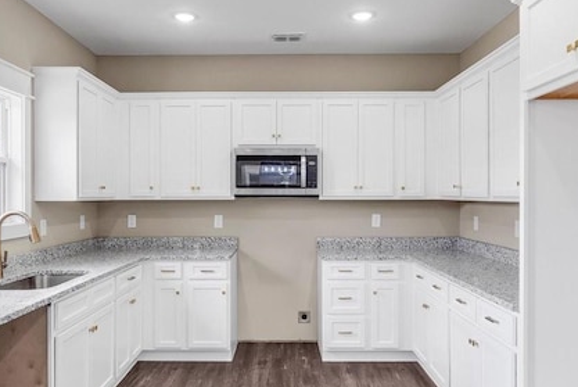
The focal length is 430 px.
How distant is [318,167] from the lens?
393 cm

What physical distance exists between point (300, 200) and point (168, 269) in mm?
1443

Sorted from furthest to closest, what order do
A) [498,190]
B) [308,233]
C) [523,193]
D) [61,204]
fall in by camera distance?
[308,233]
[61,204]
[498,190]
[523,193]

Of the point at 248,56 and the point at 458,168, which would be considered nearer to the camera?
the point at 458,168

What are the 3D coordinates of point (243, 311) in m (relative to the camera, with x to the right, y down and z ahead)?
(-0.47, 1.18, 4.25)

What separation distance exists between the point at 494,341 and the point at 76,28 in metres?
3.82

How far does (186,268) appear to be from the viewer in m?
3.70

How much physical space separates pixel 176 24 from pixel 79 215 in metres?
1.89

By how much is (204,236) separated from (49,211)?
1.44 meters

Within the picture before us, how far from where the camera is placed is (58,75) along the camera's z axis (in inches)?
126

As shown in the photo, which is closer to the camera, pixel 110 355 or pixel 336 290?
pixel 110 355

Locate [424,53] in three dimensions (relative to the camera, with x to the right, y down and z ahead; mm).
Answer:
(1327, -1370, 4368)

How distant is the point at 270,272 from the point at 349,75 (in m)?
2.11

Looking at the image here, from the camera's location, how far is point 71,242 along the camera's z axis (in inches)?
145

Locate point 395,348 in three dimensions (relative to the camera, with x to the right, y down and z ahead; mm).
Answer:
(919, 1351, 3720)

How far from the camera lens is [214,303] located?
12.1ft

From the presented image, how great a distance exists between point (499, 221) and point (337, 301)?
1.47 metres

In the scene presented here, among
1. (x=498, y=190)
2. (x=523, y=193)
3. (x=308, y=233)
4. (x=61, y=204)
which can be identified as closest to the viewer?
(x=523, y=193)

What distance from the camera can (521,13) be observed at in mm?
2121

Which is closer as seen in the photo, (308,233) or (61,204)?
(61,204)

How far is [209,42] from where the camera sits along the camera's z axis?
3.94m

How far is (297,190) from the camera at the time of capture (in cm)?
393

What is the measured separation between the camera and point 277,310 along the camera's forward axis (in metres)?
4.25
